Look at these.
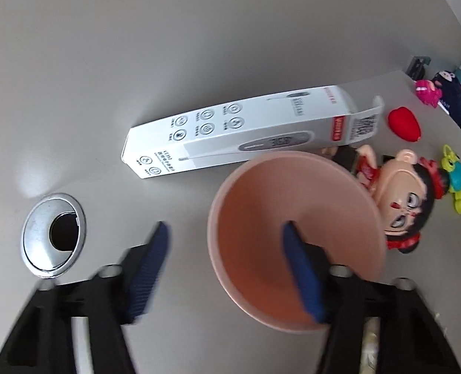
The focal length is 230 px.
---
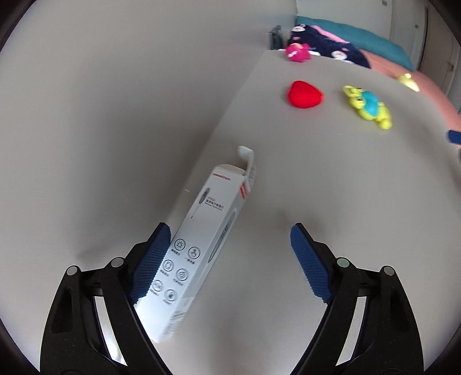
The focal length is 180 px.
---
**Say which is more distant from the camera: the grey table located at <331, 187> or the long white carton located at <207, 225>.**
grey table

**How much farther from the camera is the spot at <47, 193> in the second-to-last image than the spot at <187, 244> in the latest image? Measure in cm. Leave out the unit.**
3.3

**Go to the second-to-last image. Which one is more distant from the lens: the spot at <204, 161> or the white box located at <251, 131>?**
spot at <204, 161>

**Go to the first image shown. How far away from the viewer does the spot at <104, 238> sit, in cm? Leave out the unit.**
13.5

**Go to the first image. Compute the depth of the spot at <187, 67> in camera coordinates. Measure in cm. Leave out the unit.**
13.9

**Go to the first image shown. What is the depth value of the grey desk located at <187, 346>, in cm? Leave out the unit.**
10.7

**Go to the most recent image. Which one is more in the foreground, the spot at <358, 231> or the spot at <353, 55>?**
spot at <358, 231>

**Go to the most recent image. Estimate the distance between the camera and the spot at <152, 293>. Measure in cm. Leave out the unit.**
9.5

